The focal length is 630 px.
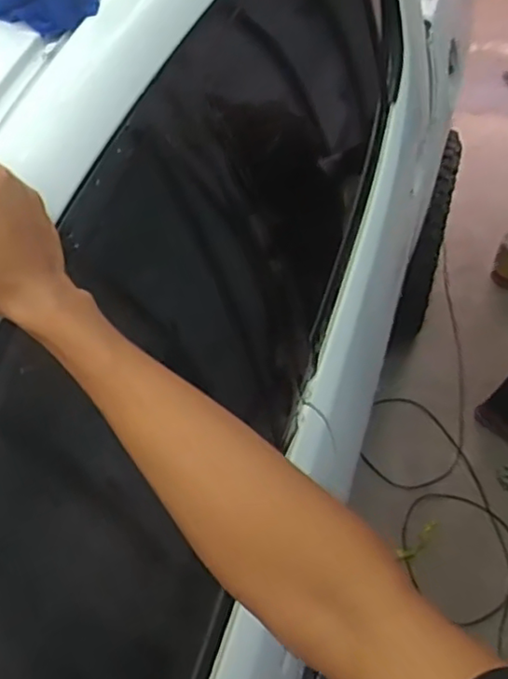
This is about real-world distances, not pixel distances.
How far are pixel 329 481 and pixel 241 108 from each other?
3.560 feet

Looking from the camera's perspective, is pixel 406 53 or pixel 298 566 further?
pixel 406 53

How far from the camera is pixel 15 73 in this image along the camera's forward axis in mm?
523

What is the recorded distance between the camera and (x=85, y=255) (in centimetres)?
104.4

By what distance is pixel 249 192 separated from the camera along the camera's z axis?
1776mm

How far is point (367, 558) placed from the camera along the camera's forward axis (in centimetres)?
33.0

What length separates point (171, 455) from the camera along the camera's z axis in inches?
14.74

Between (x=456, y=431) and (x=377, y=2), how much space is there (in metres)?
1.72

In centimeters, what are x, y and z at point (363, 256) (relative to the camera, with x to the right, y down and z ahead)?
(19.3, -14.6, 111.3)

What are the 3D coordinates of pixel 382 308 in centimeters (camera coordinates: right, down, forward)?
(30.3, -7.4, 148.4)

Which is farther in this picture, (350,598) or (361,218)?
(361,218)

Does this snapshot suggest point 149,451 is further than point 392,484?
No

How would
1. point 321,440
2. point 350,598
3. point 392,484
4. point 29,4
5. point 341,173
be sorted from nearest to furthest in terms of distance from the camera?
point 350,598 < point 29,4 < point 321,440 < point 341,173 < point 392,484

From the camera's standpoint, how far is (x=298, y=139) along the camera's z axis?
1.65 metres

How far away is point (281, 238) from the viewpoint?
70.94 inches

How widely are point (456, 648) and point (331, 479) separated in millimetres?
672

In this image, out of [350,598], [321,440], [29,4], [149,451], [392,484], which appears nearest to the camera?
[350,598]

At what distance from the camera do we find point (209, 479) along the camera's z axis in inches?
14.30

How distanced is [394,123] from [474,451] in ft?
5.16

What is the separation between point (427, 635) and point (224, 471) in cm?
13.3

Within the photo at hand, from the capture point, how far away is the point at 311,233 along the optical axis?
1.77m

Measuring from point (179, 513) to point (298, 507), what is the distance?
0.07 m

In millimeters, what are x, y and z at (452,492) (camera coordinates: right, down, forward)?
(698, 538, 2238)
